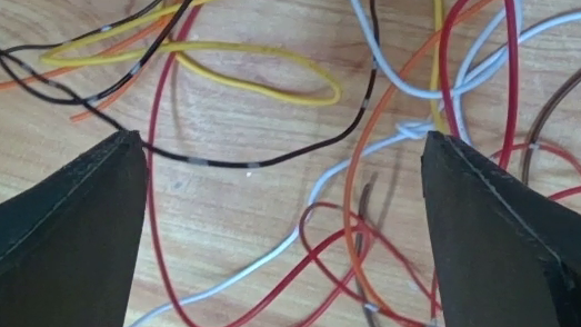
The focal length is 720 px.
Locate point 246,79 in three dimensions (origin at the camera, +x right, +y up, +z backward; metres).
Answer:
(-0.014, 0.027, -0.228)

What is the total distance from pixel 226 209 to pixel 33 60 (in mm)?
82

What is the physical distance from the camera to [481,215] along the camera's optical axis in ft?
0.338

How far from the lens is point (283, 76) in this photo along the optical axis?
0.225 metres

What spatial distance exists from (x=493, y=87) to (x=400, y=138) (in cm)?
3.2

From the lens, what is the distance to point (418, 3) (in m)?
0.209

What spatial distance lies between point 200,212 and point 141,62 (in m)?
0.055

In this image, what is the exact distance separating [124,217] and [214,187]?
0.111 metres

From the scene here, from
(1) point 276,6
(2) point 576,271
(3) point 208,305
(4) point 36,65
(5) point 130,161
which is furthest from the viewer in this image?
(3) point 208,305

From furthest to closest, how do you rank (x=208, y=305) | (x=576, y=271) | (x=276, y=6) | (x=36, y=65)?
(x=208, y=305) → (x=36, y=65) → (x=276, y=6) → (x=576, y=271)

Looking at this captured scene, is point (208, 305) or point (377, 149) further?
point (208, 305)

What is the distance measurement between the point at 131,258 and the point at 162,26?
4.22 inches

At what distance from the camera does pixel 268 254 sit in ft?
0.810

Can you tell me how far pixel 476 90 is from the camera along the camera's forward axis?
21.5cm

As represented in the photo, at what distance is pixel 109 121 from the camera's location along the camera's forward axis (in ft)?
0.794

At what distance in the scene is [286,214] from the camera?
0.242 meters

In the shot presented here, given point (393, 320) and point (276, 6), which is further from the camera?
point (393, 320)

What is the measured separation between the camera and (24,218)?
3.94 inches

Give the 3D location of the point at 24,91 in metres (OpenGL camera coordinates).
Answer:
(-0.091, 0.025, -0.244)

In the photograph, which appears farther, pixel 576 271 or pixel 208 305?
pixel 208 305

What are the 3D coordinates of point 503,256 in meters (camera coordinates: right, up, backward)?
(0.027, -0.012, -0.094)

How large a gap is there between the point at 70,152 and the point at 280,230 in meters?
0.077

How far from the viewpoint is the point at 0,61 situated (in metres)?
0.241
